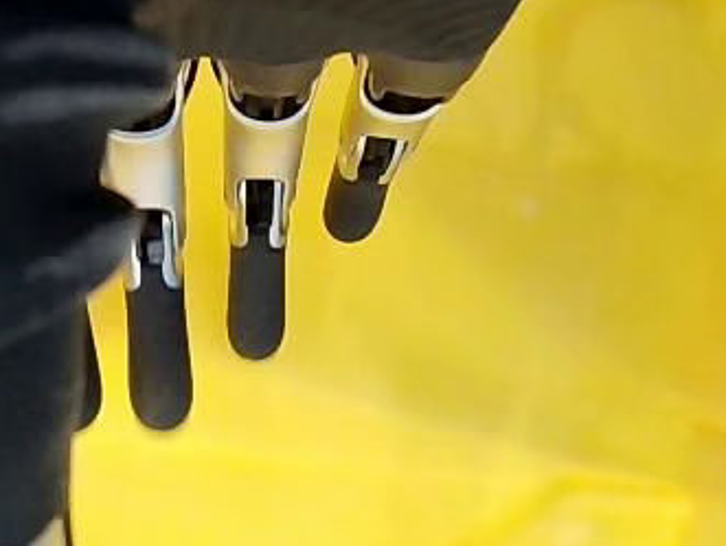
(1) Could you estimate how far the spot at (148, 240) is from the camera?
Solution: approx. 0.132 m
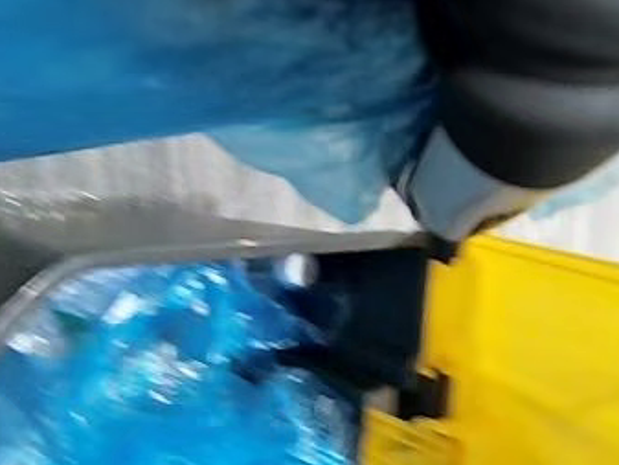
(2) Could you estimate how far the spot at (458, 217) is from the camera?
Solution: approx. 0.081 m
